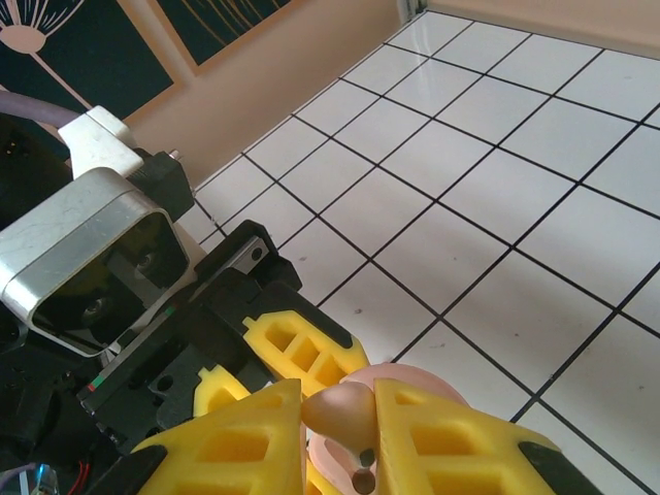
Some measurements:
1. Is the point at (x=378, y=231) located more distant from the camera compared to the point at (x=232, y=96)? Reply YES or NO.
NO
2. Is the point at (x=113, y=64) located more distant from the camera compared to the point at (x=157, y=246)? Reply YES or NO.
YES
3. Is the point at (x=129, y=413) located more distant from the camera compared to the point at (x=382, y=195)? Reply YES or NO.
NO
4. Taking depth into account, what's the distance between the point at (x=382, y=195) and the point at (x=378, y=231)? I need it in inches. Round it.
About 2 inches
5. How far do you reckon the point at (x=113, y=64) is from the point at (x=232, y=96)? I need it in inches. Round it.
About 7 inches
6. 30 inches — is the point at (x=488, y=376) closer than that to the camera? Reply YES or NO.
YES
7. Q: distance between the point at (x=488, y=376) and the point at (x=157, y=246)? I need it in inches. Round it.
About 12 inches
